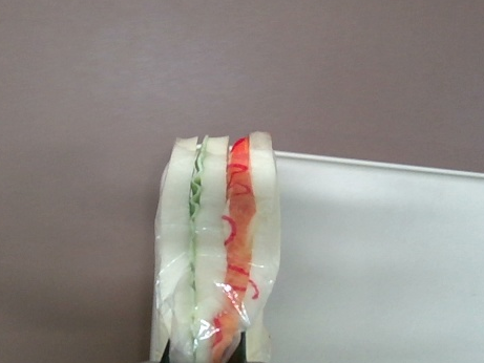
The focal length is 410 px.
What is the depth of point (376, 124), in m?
0.329
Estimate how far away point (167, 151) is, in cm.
32.7
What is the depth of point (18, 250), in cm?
33.7
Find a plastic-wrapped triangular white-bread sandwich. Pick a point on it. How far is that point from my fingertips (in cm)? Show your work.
Where the fingertips would meet: at (210, 344), depth ≈ 16.3 cm
Plastic-wrapped triangular white-bread sandwich: at (215, 273), depth ≈ 15.1 cm
Forward = object depth - fingertip depth = 15.1 - 16.3 = -1.2 cm
Right of the fingertips ≈ 0.3 cm
Down from the fingertips ≈ -3.1 cm
Total distance = √(forward² + right² + down²) = √((-1.2)² + 0.3² + (-3.1)²) = 3.3 cm
